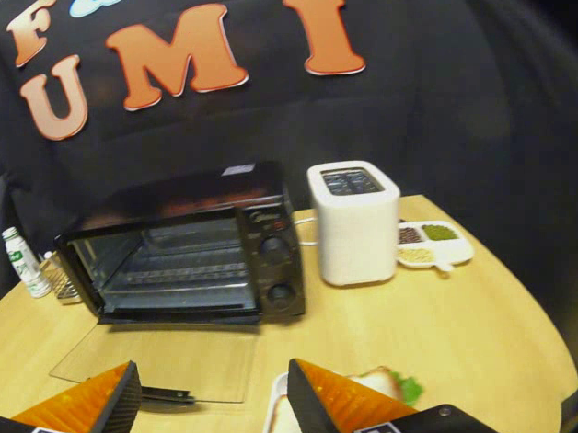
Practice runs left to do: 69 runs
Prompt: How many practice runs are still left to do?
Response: There are 69 practice runs left to do.

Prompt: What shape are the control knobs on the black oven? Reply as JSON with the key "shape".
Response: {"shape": "round"}

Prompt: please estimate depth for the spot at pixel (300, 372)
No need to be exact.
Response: 125 millimetres.

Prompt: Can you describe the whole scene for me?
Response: A black toaster oven and a white appliance stand on a light wooden table in front of a dark cloth hung with large orange letters. A white divided dish holding small, differently coloured contents sits to the right, and a white bottle is at the far left. Orange and black gripper fingers reach in from the bottom edge.

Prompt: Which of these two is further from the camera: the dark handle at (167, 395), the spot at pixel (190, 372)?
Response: The spot at pixel (190, 372).

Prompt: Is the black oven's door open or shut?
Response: The oven's door is open, folded down towards the table.

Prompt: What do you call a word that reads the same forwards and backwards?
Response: A palindrome

